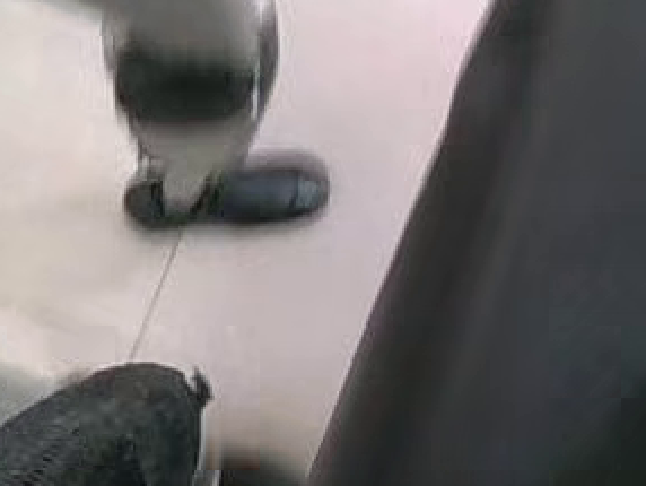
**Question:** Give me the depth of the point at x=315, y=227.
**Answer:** Around 825 mm.

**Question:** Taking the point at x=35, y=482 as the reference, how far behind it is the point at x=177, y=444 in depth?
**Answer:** Around 23 mm.

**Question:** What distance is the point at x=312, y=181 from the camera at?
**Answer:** Around 823 mm.

